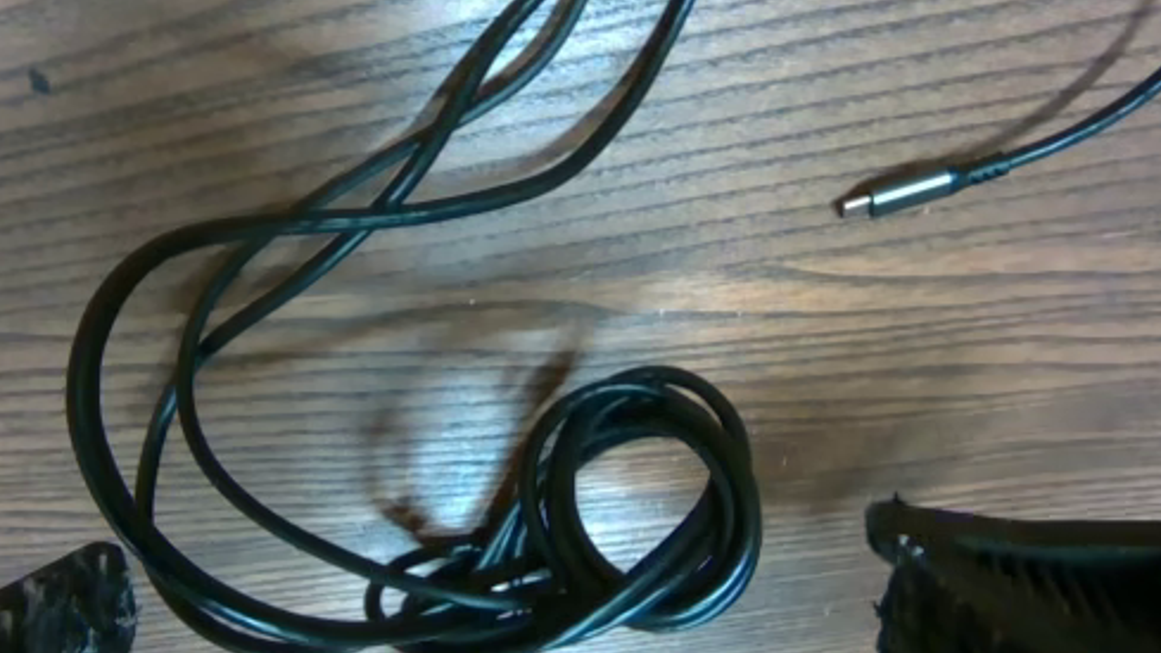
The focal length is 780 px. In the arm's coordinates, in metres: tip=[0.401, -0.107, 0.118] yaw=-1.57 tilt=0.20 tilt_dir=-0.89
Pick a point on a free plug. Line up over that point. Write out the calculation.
Free plug: pixel (898, 193)
Where the gripper would land: (445, 295)
Offset right in the image ≈ 0.128 m
Offset up in the image ≈ 0.027 m
Image right, in the arm's axes = (cos(yaw), sin(yaw)) = (cos(-1.57), sin(-1.57)) = (0.001, -1.000)
Image up, in the arm's axes = (-sin(yaw), cos(yaw)) = (1.000, 0.001)
Move = offset right × image right + offset up × image up = 0.128 × (0.001, -1.000) + 0.027 × (1.000, 0.001) = (0.027, -0.128) m
Target = tip + move = (0.401, -0.107) + (0.027, -0.128) = (0.428, -0.235) m
Length of the move = √(0.027² + (-0.128)²) = 0.131 m
Lined up before moving (within 0.02 m)? 0.131 ≥ 0.02, so no
